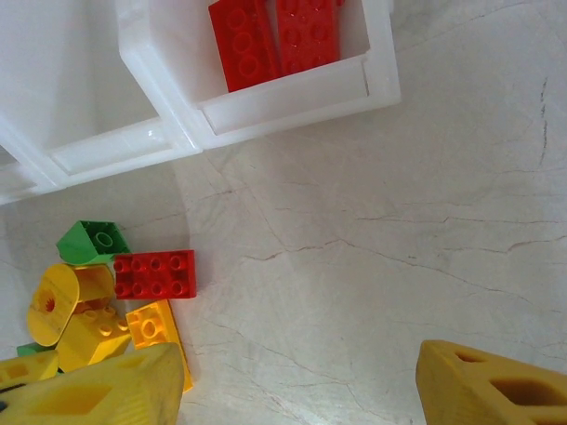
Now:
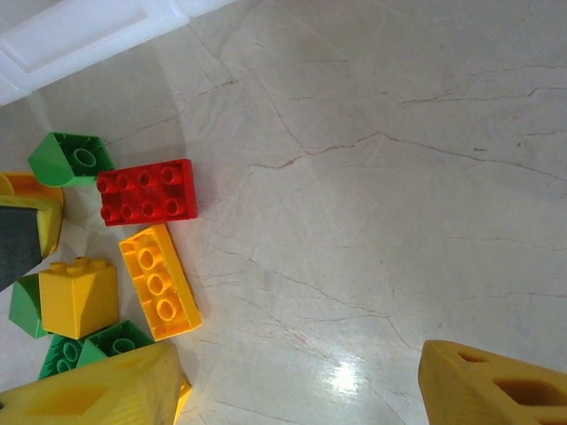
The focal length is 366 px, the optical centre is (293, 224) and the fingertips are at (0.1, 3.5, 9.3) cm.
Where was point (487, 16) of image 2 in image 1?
[414, 165]
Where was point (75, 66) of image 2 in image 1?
[107, 173]
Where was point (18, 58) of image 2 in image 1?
[63, 165]
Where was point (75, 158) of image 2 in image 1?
[96, 240]
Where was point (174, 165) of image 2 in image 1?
[181, 254]
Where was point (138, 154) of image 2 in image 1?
[148, 239]
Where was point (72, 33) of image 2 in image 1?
[109, 153]
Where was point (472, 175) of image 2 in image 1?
[407, 275]
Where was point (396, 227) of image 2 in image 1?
[353, 311]
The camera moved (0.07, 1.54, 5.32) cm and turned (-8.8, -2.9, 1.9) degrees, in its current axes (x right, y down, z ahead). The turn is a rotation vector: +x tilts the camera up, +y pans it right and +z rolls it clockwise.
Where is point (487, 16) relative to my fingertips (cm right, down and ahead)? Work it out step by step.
Match in image 1: (414, 165)
Lens distortion: small
Corrected for the turn = (414, 165) rotated by (8.8, 2.9, -1.9) degrees = (437, 99)
Shift in y = 99 - 16 = 83 px
Pixels from centre = 99 - 224 = -125 px
Depth = (focal length · move down - pixels from centre · move ahead) / shift = (366 · 1.54 - (-125) · 5.32) / 83 = (563.64 - (-665)) / 83 = 1228.64 / 83 = 14.8 cm
Right of the camera ≈ 8.0 cm
Down from the camera ≈ -8.5 cm
Offset = (right, down, depth) - fingertips = (8.0, -8.5, 14.8) - (0.1, 3.5, 9.3) = (7.9, -12.0, 5.5) cm
Is that point where the fingertips would close? no
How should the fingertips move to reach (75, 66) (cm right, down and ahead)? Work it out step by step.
Match in image 1: (107, 173)
Lens distortion: small
Corrected for the turn = (107, 173) rotated by (8.8, 2.9, -1.9) degrees = (122, 122)
Shift in y = 122 - 66 = 56 px
Pixels from centre = 122 - 224 = -102 px
Depth = (focal length · move down - pixels from centre · move ahead) / shift = (366 · 1.54 - (-102) · 5.32) / 56 = (563.64 - (-542.64)) / 56 = 1106.28 / 56 = 19.8 cm
Right of the camera = (x - centre x) · depth / focal length = (75 - 293) · 19.8 / 366 = -11.8 cm
Down from the camera = (y - centre y) · depth / focal length = (66 - 224) · 19.8 / 366 = -8.5 cm
Offset = (right, down, depth) - fingertips = (-11.8, -8.5, 19.8) - (0.1, 3.5, 9.3) = (-11.9, -12.0, 10.5) cm
Is that point where the fingertips would close? no
